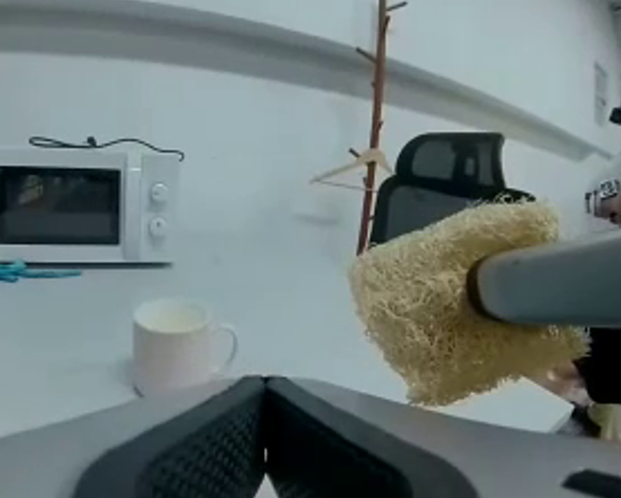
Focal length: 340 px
Q1. Camera-to-point (283, 225) range, in cm? Leave out the unit.
A1. 133.7

Q2. Camera-to-point (43, 5) range, in cm? Leave out the unit.
A2. 68.4

Q3. Camera-to-point (175, 351) range, in cm? Leave out the unit.
A3. 29.5

Q4. Camera-to-point (314, 277) range, in cm? Leave out the unit.
A4. 77.6

Q5. Camera-to-point (386, 88) range, in cm? Leave out the unit.
A5. 140.9

Q6. Camera-to-point (104, 77) range, in cm? Leave out the unit.
A6. 88.3

Q7. Range to point (115, 106), in cm? Leave out the unit.
A7. 92.6

Q8. need distance point (43, 5) to point (283, 225)
(Unit: cm) Leave out the unit.
A8. 115.8

